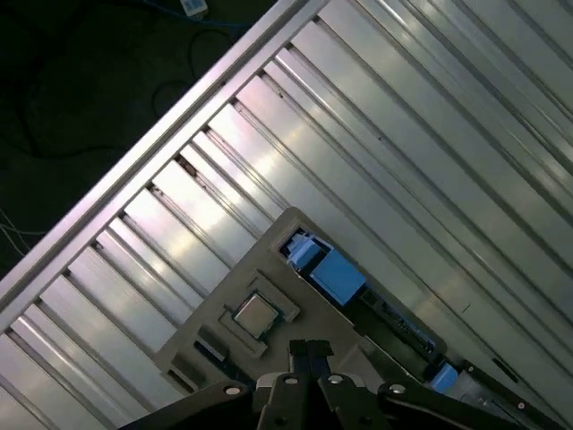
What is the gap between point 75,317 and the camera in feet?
1.16

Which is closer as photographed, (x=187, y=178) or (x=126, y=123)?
(x=187, y=178)

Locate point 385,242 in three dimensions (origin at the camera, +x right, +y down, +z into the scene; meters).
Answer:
(0.103, 0.024, 0.363)

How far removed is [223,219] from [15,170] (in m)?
1.15

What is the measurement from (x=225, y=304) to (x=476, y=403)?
257 millimetres

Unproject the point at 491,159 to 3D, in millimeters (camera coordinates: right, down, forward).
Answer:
(216, -63, 368)

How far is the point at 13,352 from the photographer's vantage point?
0.35 m

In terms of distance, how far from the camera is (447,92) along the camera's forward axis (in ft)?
1.21

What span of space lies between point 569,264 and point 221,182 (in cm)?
37.3

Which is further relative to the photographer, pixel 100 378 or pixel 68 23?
pixel 68 23

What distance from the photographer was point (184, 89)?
1.18m

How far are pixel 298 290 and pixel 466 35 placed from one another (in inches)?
12.50

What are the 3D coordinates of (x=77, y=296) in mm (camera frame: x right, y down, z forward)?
(-207, 77, 352)

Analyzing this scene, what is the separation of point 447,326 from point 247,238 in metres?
0.22

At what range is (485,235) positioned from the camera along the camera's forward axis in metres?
0.37

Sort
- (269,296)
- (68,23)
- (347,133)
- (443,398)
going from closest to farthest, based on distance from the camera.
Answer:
1. (443,398)
2. (269,296)
3. (347,133)
4. (68,23)

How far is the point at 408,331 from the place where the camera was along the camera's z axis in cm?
20.7

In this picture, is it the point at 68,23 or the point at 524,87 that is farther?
the point at 68,23

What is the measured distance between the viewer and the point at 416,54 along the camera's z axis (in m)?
0.37

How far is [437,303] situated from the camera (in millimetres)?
368

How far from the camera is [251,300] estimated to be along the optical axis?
33.7 centimetres

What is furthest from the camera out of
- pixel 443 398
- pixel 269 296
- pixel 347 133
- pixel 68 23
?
pixel 68 23

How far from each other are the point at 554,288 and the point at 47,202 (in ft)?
4.37
